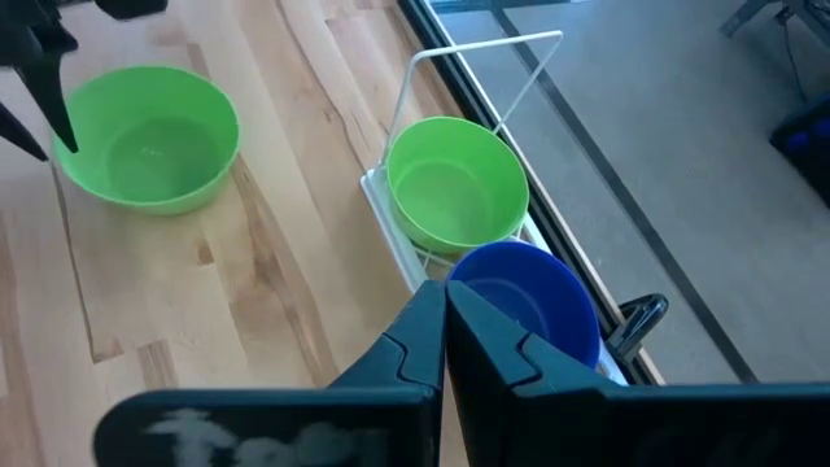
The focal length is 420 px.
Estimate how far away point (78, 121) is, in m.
0.300
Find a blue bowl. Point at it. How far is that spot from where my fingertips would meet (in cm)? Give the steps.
Where the fingertips would meet: pixel (453, 304), depth: about 10.9 cm
Blue bowl: pixel (514, 273), depth: about 33.0 cm
Ahead = object depth - fingertip depth = 33.0 - 10.9 = 22.1 cm
Right of the fingertips: about 6.9 cm
Down from the fingertips: about 1.3 cm
Total distance = sqrt(ahead^2 + right^2 + down^2) = sqrt(22.1^2 + 6.9^2 + 1.3^2) = 23.2 cm
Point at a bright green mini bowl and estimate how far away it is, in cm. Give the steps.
Position in the image: (151, 114)
Edge pixels: (125, 205), (172, 69)
Apparent size = sqrt((172 - 125)^2 + (205 - 69)^2) = 144 px
Real size: about 11.2 cm
Depth = focal length * real size / apparent size = 420 * 11.2 / 144 = 32.7 cm
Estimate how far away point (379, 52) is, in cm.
45.4
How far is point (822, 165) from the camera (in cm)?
189.0
